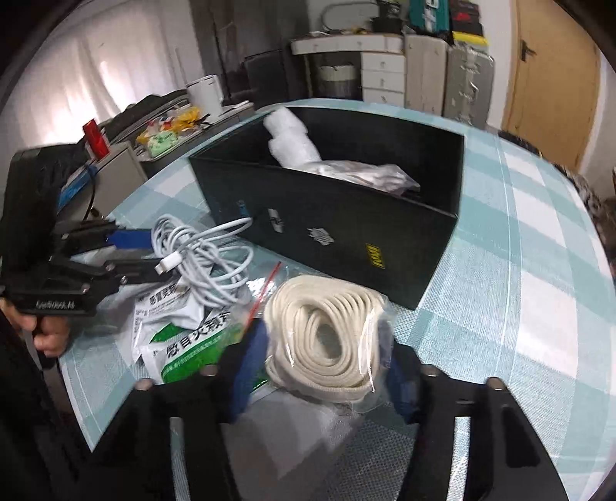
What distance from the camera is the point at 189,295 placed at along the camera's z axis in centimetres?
13.8

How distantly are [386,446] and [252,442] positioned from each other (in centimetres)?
6.9

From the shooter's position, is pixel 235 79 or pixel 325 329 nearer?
pixel 325 329

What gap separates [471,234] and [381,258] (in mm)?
115

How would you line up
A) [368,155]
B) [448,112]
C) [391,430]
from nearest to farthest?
1. [391,430]
2. [368,155]
3. [448,112]

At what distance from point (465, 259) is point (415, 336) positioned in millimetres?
78

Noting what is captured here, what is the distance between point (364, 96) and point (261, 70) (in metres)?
1.09

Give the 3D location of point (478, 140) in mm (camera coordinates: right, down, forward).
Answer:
(284, -225, 306)

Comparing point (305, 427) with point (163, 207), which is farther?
point (163, 207)

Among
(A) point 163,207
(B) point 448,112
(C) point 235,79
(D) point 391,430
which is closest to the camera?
(D) point 391,430

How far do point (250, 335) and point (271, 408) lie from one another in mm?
47

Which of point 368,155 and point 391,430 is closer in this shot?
point 391,430

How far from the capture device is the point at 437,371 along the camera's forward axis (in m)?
0.07

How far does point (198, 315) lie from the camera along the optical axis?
0.424 feet

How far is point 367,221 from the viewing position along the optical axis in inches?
4.09

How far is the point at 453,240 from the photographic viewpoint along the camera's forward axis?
6.61 inches

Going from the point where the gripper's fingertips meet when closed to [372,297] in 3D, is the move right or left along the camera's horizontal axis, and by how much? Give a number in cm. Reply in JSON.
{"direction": "right", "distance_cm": 2.5}

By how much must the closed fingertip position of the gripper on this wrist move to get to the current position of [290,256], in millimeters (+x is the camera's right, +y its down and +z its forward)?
(-21, -44, 36)

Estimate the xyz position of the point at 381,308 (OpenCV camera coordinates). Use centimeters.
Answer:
(3.0, 2.0, 11.1)

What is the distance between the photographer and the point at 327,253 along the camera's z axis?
0.14 meters

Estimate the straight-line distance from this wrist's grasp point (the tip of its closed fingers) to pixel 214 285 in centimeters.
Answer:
6.9

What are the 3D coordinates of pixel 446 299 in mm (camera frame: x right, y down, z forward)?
(83, 21, 138)

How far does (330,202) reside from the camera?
10.7cm

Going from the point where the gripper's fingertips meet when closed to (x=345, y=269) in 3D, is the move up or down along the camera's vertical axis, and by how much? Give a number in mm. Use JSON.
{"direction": "up", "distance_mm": 35}

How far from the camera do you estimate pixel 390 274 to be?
0.400 ft

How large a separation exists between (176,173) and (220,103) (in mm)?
881

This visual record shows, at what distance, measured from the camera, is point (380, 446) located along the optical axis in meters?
0.09
